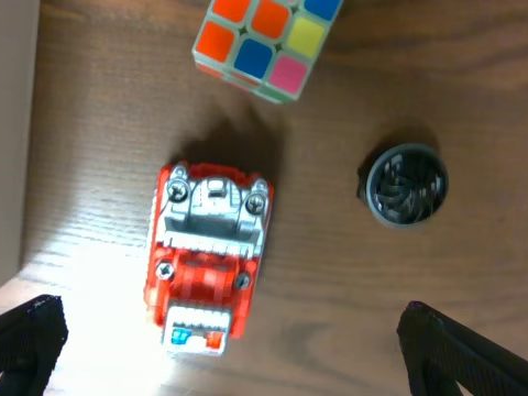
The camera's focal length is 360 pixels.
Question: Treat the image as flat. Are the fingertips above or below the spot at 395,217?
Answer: below

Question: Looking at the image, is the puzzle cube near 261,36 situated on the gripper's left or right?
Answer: right

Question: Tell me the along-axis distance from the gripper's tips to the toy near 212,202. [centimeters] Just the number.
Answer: 8.6

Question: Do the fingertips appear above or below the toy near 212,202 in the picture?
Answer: below

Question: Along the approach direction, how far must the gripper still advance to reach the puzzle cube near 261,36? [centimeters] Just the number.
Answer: 10.8

